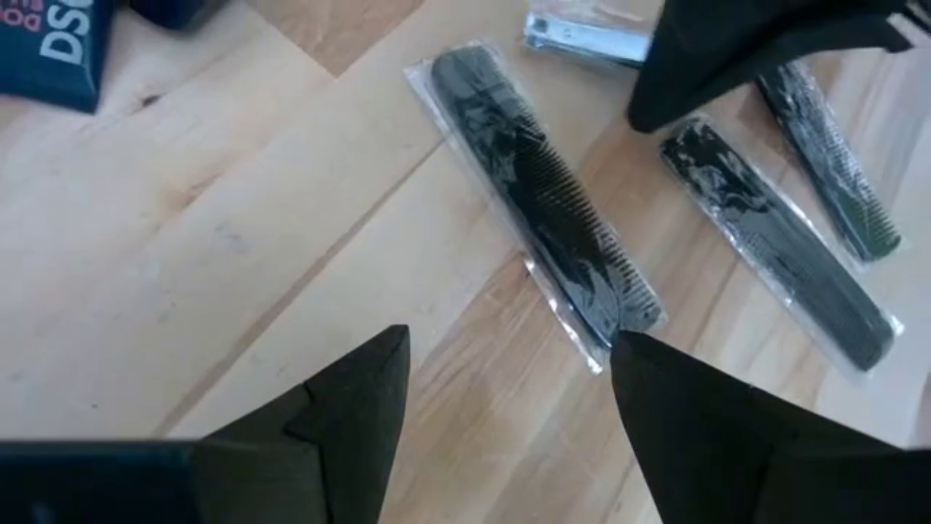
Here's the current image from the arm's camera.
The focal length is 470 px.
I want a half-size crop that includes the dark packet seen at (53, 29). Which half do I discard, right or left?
right
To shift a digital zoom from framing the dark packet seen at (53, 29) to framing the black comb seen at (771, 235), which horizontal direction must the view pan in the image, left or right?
right
